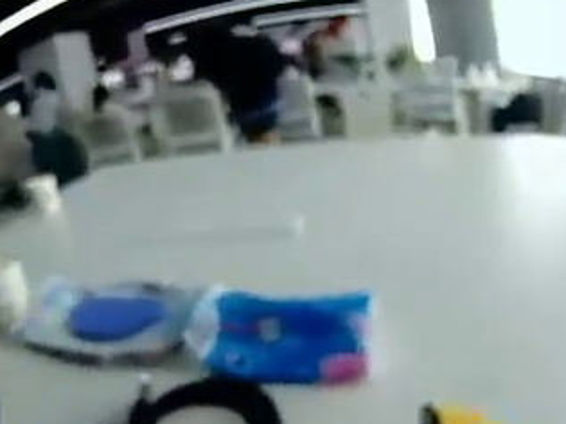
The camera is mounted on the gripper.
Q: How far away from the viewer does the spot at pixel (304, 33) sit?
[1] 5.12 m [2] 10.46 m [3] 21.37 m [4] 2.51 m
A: [1]
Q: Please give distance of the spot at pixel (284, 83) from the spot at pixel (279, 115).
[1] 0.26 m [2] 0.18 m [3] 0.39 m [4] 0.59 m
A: [1]
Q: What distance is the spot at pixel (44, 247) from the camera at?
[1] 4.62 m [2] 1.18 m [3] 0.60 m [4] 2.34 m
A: [3]
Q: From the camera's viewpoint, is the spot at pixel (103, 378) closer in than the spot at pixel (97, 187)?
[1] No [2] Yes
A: [2]
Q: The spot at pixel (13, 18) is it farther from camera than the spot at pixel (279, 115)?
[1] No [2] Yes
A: [2]
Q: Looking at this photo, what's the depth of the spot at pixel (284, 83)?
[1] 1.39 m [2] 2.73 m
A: [2]
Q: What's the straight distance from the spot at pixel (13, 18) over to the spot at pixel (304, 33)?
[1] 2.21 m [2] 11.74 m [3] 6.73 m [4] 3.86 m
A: [4]
